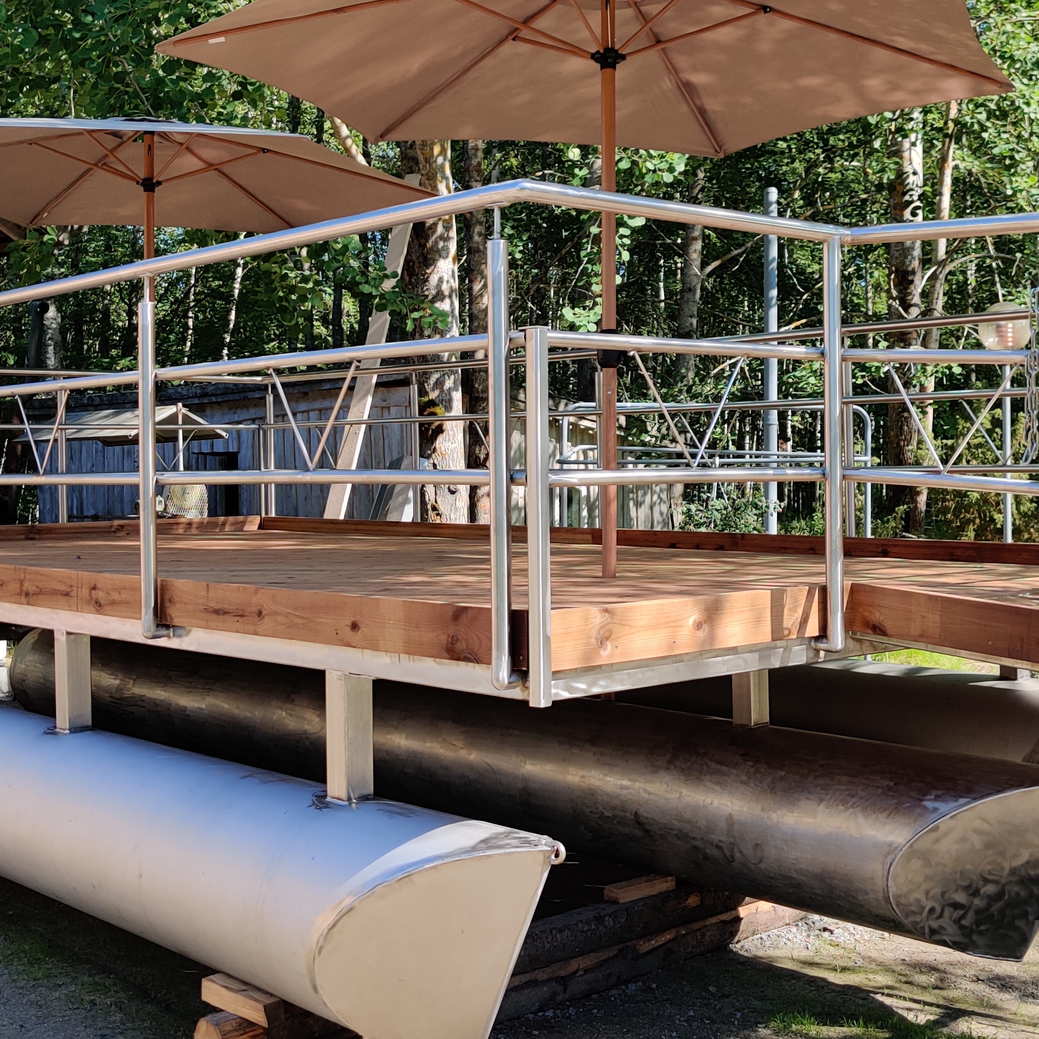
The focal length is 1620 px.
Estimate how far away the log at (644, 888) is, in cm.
508.0
